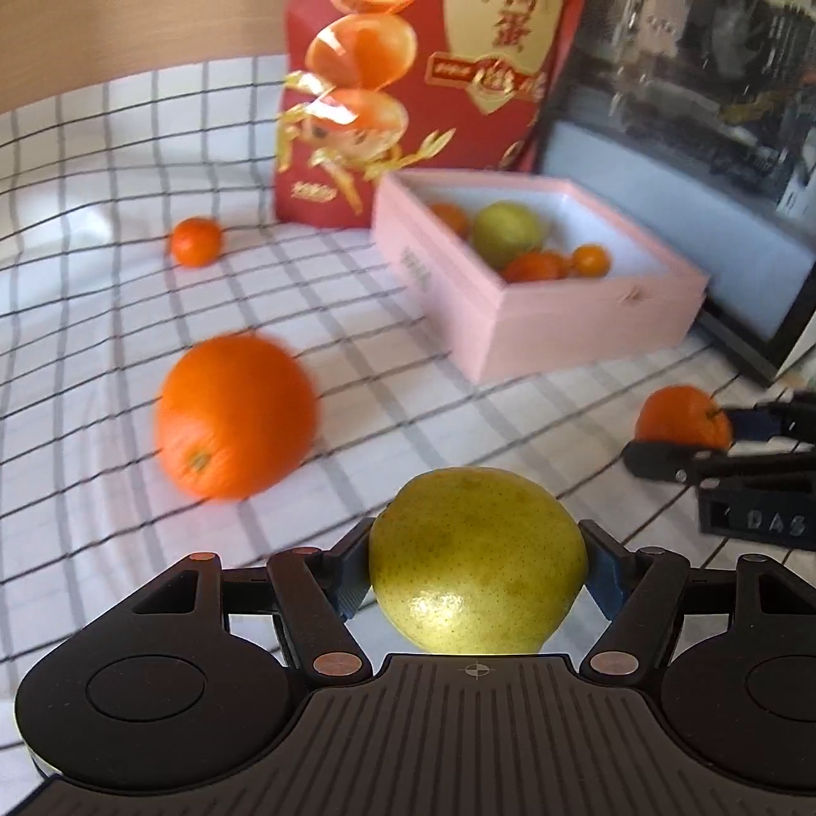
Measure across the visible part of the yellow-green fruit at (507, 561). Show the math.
Real size ~ 5.8 cm
Endpoints: (368, 561), (588, 561)
Size in the image = 588 - 368 = 220 px
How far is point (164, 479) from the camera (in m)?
0.187
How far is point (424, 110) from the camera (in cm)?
33.0
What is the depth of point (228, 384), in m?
0.154
